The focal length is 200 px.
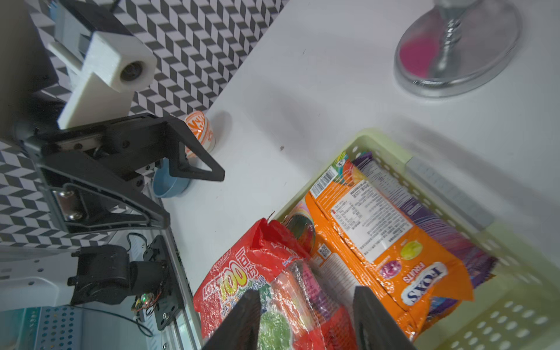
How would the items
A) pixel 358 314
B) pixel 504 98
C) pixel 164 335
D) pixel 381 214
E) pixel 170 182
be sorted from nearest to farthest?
pixel 358 314, pixel 381 214, pixel 504 98, pixel 164 335, pixel 170 182

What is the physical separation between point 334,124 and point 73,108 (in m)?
0.318

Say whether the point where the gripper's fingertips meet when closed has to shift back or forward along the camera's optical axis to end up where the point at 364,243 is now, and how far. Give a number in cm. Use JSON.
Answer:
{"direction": "forward", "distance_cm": 9.3}

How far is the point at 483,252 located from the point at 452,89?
8.11 inches

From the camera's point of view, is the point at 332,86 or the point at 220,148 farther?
the point at 220,148

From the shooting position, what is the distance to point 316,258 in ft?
0.690

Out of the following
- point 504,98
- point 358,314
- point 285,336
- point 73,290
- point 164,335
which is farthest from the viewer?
point 164,335

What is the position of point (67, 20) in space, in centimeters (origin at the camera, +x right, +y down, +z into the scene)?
(-15.6, -10.5, 13.8)

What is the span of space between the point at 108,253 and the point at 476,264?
54.0cm

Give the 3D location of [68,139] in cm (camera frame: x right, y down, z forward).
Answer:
(-16.8, -2.9, 14.9)

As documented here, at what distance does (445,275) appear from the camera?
15.2 cm

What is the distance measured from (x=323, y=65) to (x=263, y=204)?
0.948ft

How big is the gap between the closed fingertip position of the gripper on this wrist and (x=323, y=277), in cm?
11.6

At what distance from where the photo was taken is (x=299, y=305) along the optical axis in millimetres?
165

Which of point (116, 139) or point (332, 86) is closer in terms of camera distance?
point (116, 139)

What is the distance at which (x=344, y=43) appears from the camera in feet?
1.285

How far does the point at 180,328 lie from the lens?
0.367 metres

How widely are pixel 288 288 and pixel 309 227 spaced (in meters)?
0.068

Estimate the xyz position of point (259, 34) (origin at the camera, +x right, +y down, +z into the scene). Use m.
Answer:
(-0.086, -0.402, 0.577)

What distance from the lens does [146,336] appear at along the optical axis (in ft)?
1.310

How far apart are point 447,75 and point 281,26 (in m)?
0.417

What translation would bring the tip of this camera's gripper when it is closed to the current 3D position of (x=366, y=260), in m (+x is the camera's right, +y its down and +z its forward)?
(0.068, 0.019, 0.089)

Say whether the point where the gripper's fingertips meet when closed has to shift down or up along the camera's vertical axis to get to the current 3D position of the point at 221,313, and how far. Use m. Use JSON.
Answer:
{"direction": "down", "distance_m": 0.070}

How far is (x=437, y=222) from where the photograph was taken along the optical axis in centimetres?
19.2

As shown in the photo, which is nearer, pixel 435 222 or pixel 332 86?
pixel 435 222

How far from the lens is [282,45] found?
48.1 cm

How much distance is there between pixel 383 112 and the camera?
310 millimetres
